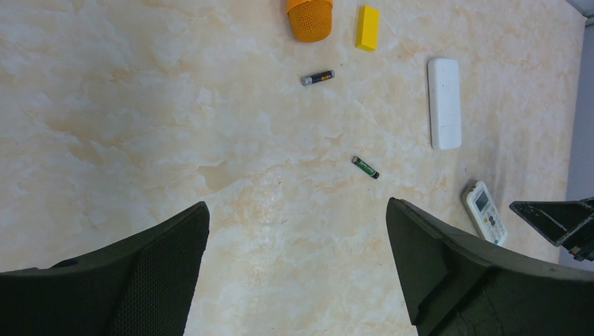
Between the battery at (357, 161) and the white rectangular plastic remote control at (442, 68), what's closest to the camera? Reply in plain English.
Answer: the battery
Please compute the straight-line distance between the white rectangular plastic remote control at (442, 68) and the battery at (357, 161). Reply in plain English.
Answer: My estimate is 201mm.
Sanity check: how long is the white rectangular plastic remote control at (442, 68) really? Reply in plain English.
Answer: 133mm.
